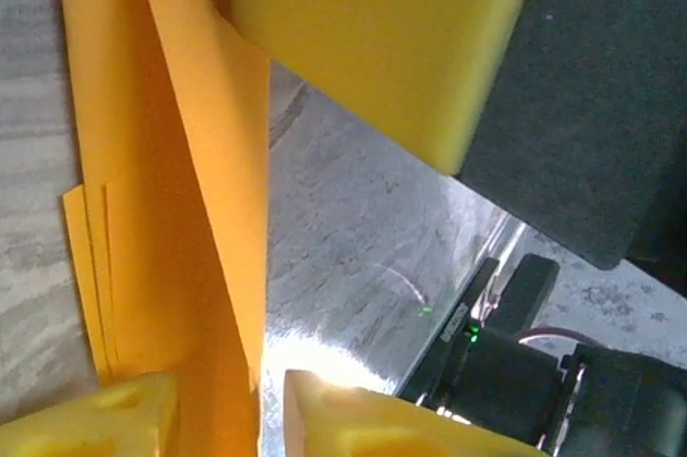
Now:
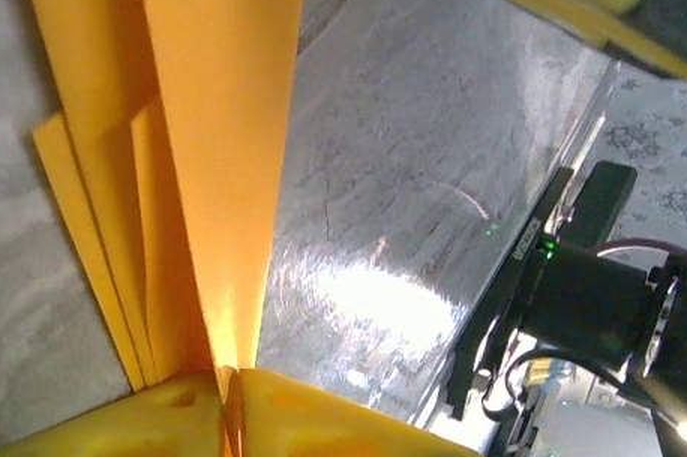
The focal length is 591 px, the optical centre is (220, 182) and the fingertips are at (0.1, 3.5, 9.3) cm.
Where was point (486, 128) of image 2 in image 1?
[411, 222]
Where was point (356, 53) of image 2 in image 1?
[296, 164]
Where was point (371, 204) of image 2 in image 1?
[305, 283]
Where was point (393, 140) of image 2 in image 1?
[326, 231]
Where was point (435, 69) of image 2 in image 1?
[364, 175]
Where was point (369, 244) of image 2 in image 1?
[304, 318]
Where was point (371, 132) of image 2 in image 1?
[307, 225]
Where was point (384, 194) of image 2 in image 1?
[317, 275]
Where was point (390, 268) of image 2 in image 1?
[322, 340]
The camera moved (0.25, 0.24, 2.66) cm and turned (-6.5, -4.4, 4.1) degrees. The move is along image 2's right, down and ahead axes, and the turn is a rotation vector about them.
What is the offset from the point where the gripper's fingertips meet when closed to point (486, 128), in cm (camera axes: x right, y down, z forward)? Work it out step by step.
In image 1: (411, 222)
Lens distortion: small, but there's too little parallax to triangulate reliably
Depth by eye: about 20.5 cm
Right of the camera = (x - centre x) * depth / focal length = (486 - 220) * 20.5 / 591 = 9.2 cm
Down from the camera = (y - centre y) * depth / focal length = (128 - 182) * 20.5 / 591 = -1.9 cm
From the fingertips = (right, down, depth) - fingertips = (9.2, -1.9, 20.5) - (0.1, 3.5, 9.3) = (9.1, -5.4, 11.2) cm
Between the fingers? no
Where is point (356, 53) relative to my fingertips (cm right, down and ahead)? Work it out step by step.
In image 1: (296, 164)
Lens distortion: small
Corrected for the turn = (296, 164) rotated by (6.5, 4.4, -4.1) degrees = (340, 89)
Parallax in y = 89 - 53 = 36 px
Pixels from centre = 89 - 182 = -93 px
Depth = (focal length * move down - pixels from centre * move ahead) / parallax = (591 * 0.24 - (-93) * 2.66) / 36 = (141.84 - (-247.38)) / 36 = 389.22 / 36 = 10.8 cm
Right of the camera = (x - centre x) * depth / focal length = (356 - 220) * 10.8 / 591 = 2.5 cm
Down from the camera = (y - centre y) * depth / focal length = (53 - 182) * 10.8 / 591 = -2.4 cm
From the fingertips = (right, down, depth) - fingertips = (2.5, -2.4, 10.8) - (0.1, 3.5, 9.3) = (2.4, -5.9, 1.5) cm
Between the fingers? no
